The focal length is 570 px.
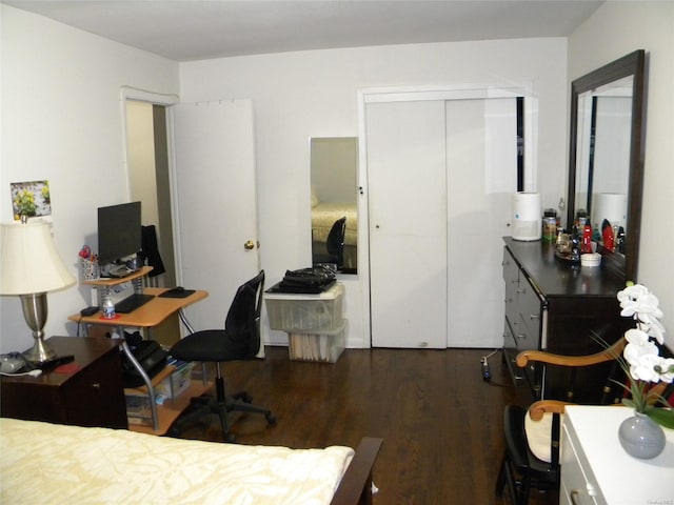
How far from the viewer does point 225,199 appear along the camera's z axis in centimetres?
461

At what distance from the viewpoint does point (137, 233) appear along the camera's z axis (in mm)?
3822

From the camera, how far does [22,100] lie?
10.0ft

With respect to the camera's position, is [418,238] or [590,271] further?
[418,238]

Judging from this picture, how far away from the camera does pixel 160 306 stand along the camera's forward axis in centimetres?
351

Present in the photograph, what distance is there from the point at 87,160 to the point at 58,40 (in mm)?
710

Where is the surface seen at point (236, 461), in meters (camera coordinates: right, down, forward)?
(-0.33, 0.68, 1.87)

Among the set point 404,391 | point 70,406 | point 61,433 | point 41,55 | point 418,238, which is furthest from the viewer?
point 418,238

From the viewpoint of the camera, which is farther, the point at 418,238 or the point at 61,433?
the point at 418,238

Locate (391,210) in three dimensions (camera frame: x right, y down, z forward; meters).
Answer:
(0.44, -0.33, 4.60)

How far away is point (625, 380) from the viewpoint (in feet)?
8.13

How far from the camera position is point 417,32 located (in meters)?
3.92

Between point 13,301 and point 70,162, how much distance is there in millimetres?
922

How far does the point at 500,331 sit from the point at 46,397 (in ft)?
11.0

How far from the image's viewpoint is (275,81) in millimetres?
4625

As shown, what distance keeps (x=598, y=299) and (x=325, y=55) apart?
2.89 meters

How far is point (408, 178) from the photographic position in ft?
14.9

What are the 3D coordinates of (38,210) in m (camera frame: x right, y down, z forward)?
(-1.65, -0.23, 3.16)

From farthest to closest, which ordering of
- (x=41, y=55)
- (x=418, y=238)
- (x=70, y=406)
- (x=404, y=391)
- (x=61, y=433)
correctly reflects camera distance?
(x=418, y=238) → (x=404, y=391) → (x=41, y=55) → (x=70, y=406) → (x=61, y=433)

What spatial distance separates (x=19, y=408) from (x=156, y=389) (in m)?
1.12

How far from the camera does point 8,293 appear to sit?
2.54m

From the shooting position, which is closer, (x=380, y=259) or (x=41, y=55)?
(x=41, y=55)

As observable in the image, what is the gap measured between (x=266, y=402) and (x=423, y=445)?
1.13 m
